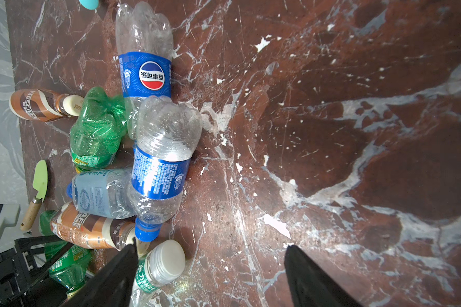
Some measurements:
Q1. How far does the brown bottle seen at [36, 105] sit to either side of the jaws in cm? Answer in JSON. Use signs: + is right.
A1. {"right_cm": -30.1}

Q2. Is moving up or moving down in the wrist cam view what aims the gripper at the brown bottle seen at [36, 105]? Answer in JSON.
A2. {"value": "up"}

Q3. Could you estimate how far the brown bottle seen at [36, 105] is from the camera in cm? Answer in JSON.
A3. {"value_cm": 30.8}

